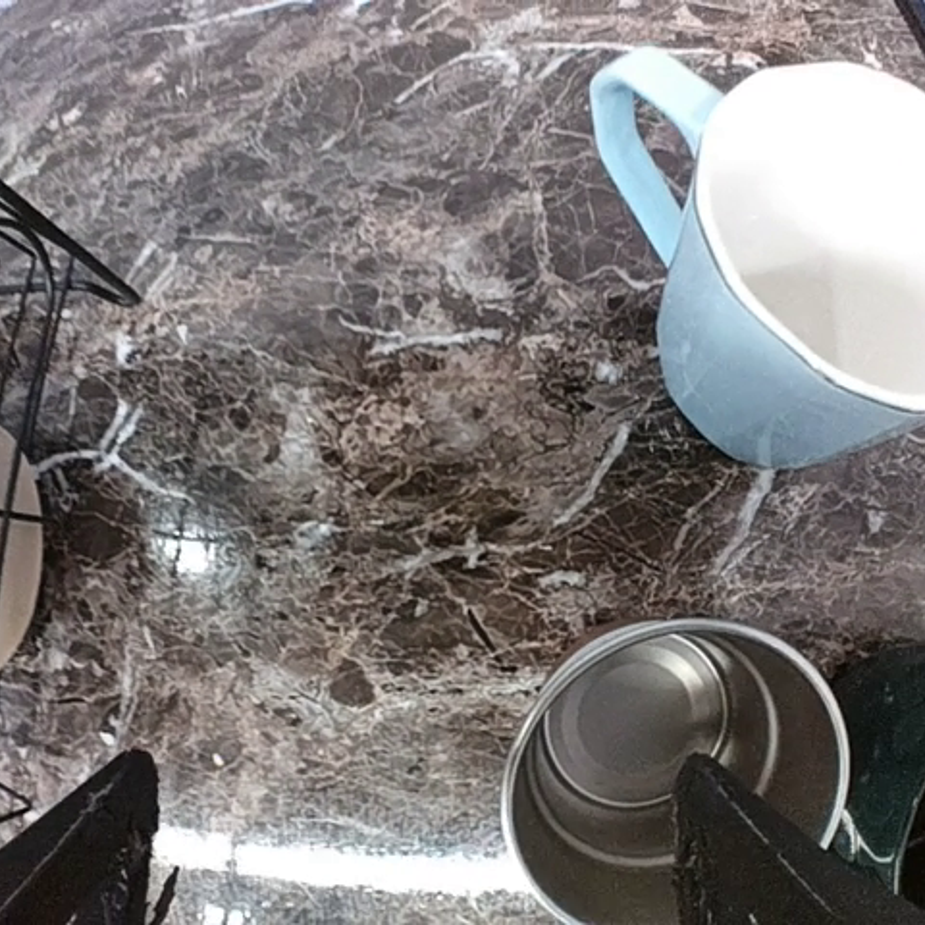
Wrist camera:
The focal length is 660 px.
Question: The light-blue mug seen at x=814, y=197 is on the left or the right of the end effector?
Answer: right

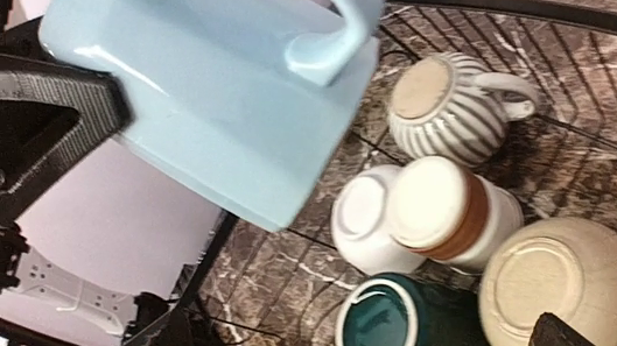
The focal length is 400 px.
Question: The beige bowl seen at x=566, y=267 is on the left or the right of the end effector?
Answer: right

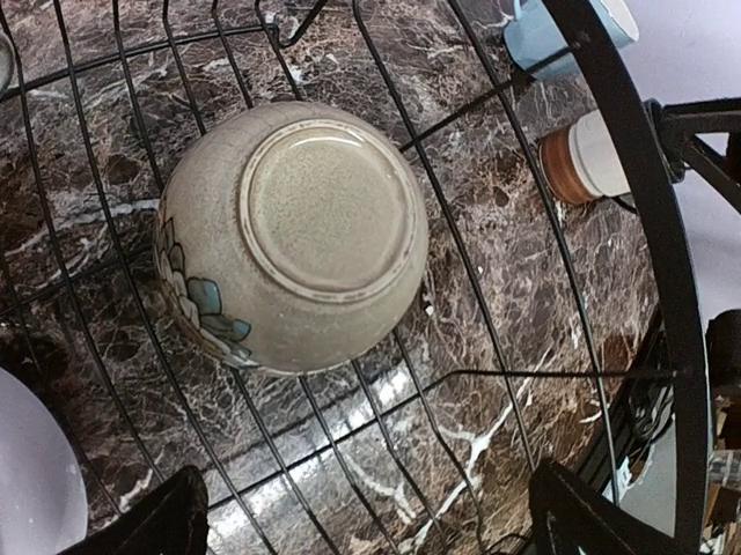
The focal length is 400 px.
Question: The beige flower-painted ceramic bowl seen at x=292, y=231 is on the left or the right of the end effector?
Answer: left

